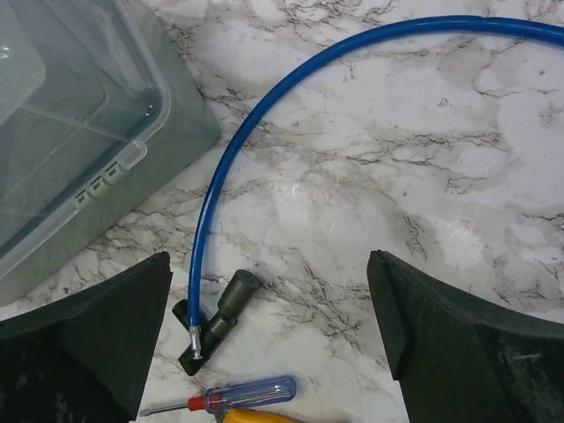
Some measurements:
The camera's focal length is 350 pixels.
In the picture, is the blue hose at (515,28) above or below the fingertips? above
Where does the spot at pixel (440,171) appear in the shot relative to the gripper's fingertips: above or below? above
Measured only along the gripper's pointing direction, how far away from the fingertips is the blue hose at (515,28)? 20.8 centimetres
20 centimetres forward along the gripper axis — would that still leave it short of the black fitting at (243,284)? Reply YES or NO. NO
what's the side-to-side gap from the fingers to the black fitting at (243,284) 3.2 centimetres to the left
